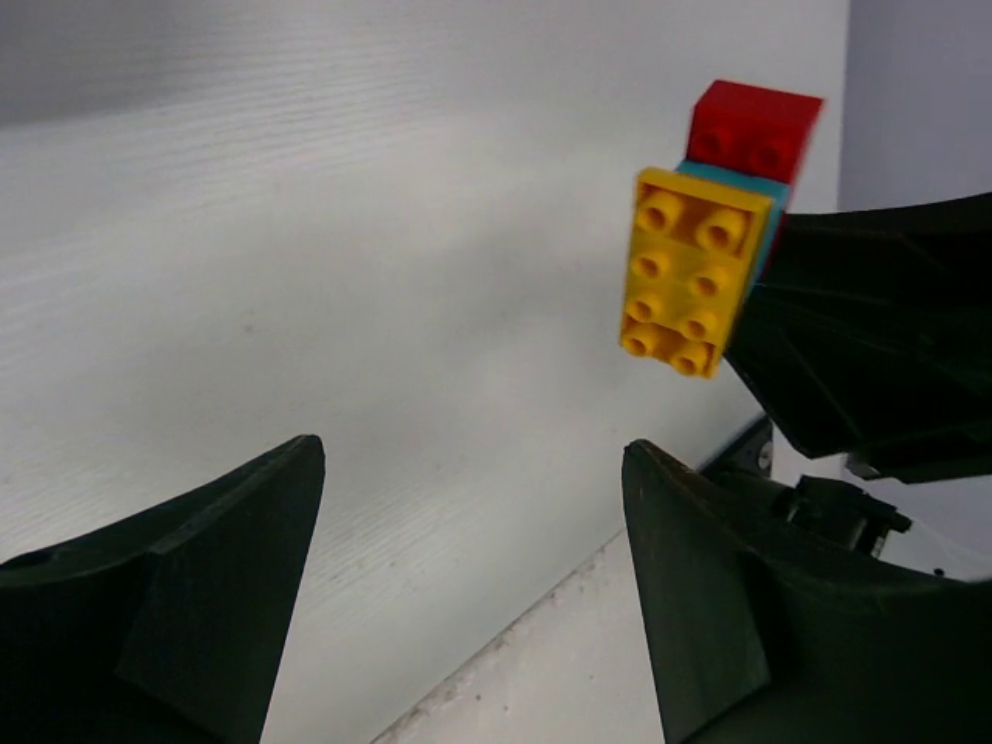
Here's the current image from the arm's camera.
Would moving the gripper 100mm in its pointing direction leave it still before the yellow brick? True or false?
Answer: false
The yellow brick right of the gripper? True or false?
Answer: true
